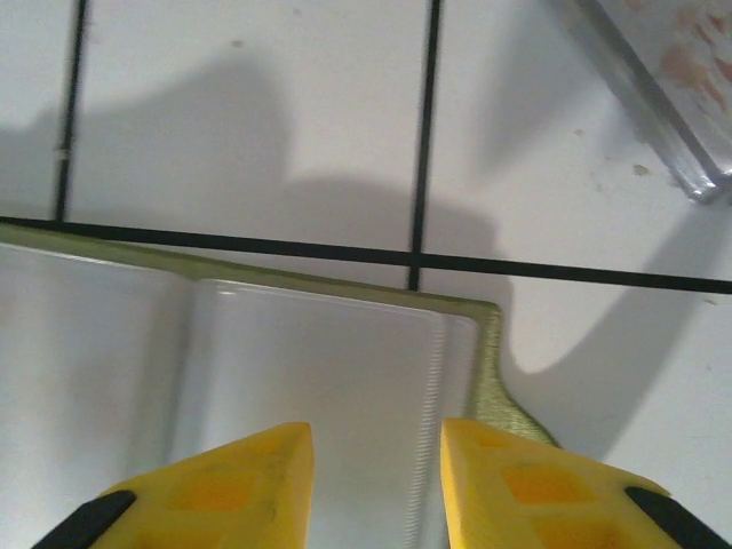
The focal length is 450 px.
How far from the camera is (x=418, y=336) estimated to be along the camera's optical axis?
12.5cm

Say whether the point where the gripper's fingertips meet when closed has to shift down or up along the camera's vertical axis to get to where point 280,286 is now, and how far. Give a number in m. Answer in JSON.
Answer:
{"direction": "up", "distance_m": 0.032}

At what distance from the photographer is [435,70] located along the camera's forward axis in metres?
0.128

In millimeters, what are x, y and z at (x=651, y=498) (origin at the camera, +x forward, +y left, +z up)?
(60, -38, -29)

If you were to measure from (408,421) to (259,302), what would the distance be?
0.052 meters

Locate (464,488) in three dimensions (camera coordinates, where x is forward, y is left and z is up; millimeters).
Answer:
(72, -16, -34)

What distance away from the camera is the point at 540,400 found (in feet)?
0.412

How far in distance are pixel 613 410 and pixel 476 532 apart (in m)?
0.081

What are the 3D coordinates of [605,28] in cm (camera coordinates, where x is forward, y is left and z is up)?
(12.4, -6.7, 7.0)

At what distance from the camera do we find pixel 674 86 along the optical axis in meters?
0.120

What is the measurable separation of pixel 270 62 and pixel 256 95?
0.010 m

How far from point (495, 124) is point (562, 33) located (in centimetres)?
3.4

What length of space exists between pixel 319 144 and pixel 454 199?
41 mm

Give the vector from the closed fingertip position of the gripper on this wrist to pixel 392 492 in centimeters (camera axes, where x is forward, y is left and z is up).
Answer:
(3.0, -0.5, -2.4)

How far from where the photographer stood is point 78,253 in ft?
0.406

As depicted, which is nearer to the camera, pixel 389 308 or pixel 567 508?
pixel 567 508

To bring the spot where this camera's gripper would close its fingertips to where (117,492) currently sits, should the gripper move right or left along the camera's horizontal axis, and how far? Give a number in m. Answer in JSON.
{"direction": "left", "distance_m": 0.038}

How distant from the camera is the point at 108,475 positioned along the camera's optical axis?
0.401 feet

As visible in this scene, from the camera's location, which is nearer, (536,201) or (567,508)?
(567,508)

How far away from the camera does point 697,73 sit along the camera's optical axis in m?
0.115

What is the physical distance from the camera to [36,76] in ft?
0.411

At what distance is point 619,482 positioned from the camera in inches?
2.52

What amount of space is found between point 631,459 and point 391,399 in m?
0.070

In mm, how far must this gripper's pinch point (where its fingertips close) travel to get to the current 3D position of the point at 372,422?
30
